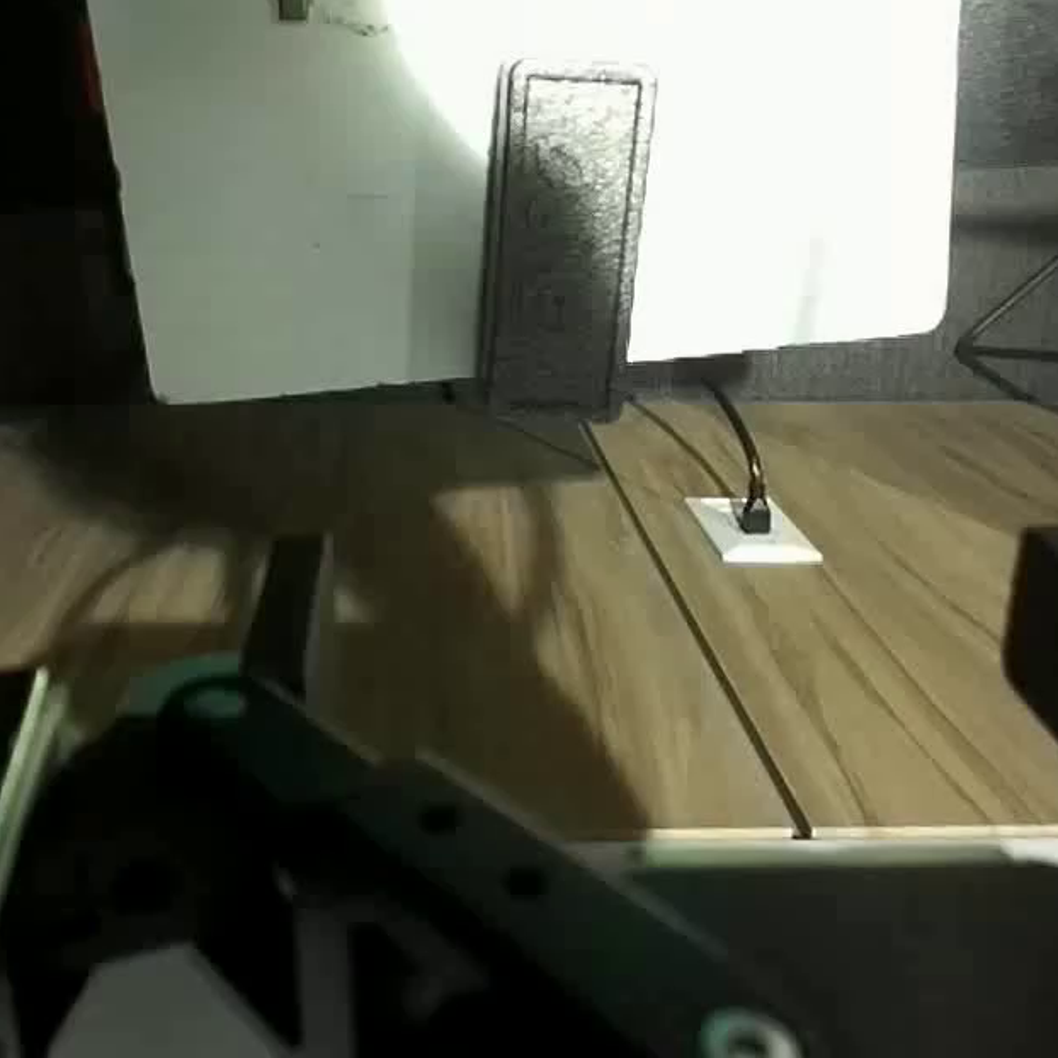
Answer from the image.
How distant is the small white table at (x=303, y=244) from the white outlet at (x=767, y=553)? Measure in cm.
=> ~70.9 cm.
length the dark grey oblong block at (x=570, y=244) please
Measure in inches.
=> ~4.8 in.
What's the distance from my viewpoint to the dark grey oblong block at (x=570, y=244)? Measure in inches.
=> ~17.7 in.
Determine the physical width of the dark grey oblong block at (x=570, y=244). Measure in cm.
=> ~5.5 cm.
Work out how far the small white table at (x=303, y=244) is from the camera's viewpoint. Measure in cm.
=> ~45.5 cm.
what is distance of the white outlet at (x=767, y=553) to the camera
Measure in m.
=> ~1.065 m.
